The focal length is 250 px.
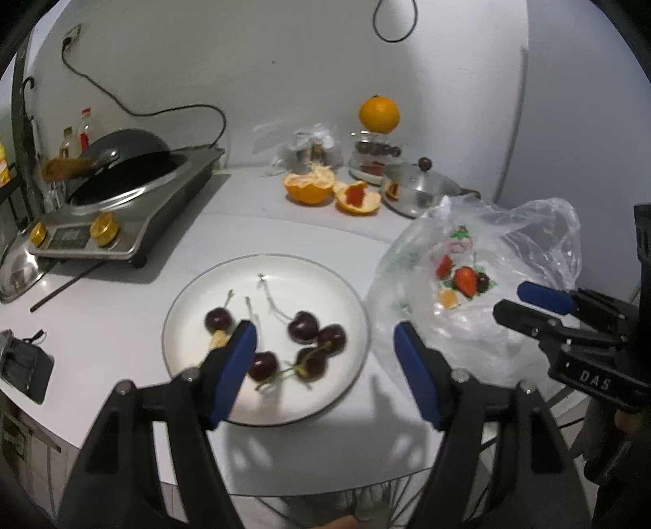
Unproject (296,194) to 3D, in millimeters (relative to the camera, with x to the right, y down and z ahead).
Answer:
(-47, -122, 432)

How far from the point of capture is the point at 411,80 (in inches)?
20.90

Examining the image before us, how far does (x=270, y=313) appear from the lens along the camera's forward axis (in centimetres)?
24.1

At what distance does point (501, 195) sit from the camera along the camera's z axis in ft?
1.832

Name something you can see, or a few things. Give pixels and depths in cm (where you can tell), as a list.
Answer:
- white plate (187, 301): 21.8 cm
- steel pot lid (419, 191): 40.9 cm
- jar (374, 150): 53.2 cm
- black wok (122, 171): 32.7 cm
- orange segment (220, 338)

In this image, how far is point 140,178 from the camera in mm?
318

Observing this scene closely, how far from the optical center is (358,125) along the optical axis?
2.009ft

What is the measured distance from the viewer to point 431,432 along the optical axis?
157 mm

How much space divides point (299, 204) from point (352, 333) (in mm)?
308

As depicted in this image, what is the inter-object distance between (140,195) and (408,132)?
69.1 centimetres

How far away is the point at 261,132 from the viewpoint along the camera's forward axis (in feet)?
1.939

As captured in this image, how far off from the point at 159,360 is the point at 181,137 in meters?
0.616

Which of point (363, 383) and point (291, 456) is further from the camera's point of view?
point (363, 383)

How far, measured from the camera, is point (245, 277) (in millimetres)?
264

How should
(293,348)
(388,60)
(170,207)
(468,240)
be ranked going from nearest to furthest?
(293,348)
(468,240)
(170,207)
(388,60)

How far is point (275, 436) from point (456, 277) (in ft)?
0.906

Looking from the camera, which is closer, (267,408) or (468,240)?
(267,408)

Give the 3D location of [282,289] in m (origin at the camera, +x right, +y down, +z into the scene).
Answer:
(-0.044, 0.028, 0.264)
